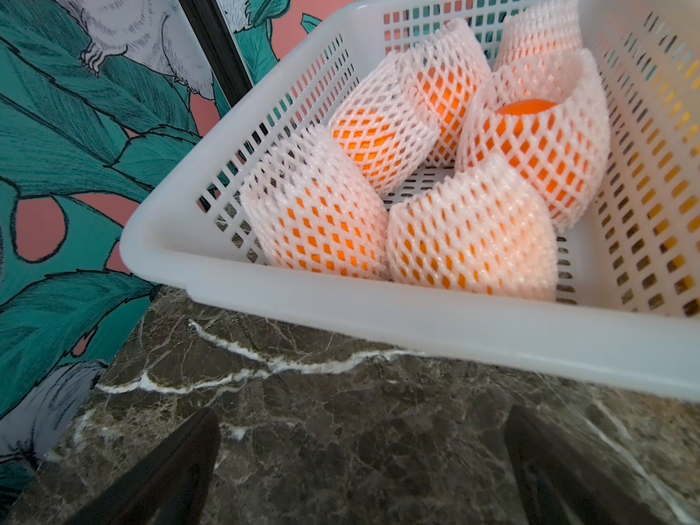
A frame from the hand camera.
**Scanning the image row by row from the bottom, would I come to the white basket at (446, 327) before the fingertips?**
no

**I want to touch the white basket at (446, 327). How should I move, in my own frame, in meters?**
right: 0.021 meters, up: 0.040 meters and back: 0.005 meters

